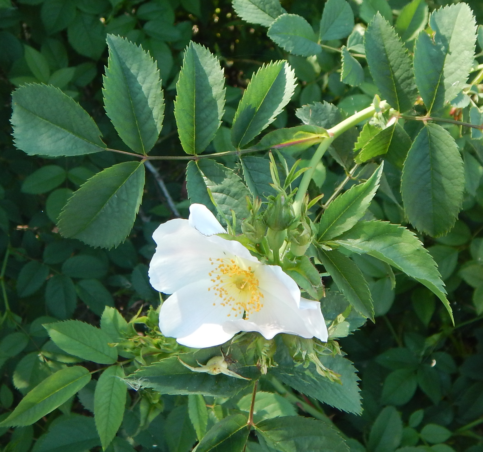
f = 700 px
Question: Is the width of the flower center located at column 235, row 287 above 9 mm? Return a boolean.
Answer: true

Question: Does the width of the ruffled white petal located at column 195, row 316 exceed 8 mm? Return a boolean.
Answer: true

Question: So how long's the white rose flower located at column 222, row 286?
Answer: 51 mm

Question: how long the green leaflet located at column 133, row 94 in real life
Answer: 34 mm

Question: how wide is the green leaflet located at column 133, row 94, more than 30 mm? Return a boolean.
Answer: false

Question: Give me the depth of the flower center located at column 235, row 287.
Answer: 196 mm

